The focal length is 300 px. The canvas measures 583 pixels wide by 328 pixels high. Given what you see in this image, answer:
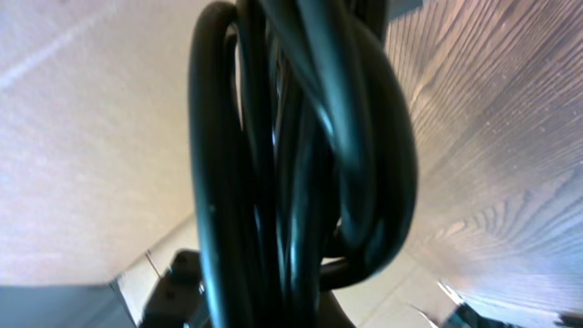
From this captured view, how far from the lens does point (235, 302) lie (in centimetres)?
6.1

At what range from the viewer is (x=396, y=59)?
343mm

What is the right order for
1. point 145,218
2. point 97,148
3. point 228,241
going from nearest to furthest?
point 228,241
point 97,148
point 145,218

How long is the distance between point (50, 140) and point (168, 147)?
0.235 meters

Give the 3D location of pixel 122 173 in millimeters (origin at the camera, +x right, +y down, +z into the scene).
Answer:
(-362, 24, 639)

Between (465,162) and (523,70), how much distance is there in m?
0.165

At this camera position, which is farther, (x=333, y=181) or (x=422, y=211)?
(x=422, y=211)

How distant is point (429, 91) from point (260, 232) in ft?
1.083

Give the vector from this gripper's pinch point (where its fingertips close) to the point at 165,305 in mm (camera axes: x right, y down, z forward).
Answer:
(-68, 44, 68)

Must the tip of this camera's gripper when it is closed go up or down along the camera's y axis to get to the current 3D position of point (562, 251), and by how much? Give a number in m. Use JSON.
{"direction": "down", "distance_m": 0.075}

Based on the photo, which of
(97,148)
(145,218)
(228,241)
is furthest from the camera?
(145,218)

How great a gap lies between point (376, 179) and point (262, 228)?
0.100 ft

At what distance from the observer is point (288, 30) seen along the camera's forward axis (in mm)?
67

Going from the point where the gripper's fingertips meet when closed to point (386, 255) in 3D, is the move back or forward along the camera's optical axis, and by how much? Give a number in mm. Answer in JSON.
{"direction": "back", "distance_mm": 19}

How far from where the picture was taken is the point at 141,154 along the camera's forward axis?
643 millimetres

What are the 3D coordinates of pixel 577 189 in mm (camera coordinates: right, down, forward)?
(280, 27, 285)

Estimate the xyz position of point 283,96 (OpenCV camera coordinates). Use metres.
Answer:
(-0.001, -0.017, 0.074)

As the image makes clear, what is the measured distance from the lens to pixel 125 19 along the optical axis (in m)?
0.437

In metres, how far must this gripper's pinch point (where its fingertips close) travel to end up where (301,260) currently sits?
0.025

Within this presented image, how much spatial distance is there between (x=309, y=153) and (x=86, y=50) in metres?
0.495

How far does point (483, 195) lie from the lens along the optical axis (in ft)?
1.326

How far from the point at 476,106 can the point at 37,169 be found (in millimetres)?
656

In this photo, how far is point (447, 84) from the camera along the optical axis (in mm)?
312

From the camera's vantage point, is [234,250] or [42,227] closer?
[234,250]

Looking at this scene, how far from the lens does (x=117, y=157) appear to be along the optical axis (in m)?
0.600

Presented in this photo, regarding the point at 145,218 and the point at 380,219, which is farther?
the point at 145,218

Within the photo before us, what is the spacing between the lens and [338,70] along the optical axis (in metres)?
0.064
